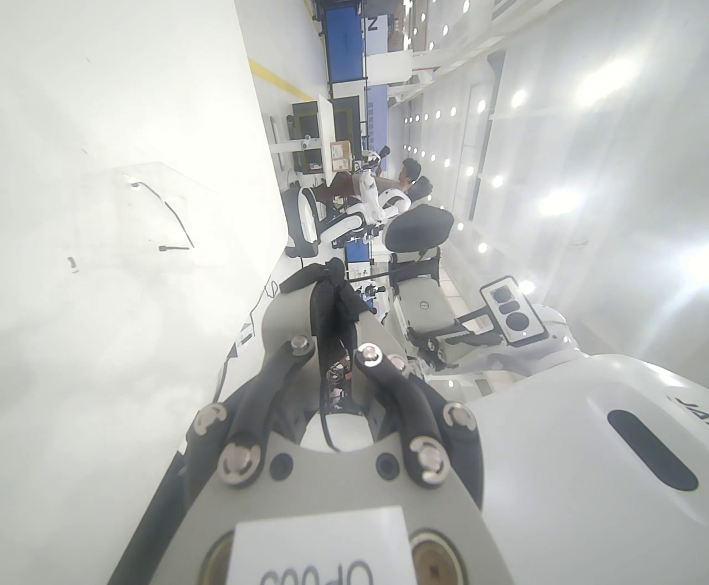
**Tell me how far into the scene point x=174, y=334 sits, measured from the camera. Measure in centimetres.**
27.7 cm

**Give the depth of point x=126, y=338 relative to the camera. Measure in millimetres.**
222 mm

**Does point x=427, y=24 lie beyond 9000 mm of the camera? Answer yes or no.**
no

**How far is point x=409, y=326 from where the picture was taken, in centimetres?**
22.8 cm

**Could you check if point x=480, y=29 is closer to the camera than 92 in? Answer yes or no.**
no

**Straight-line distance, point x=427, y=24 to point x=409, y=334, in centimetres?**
738.6 cm

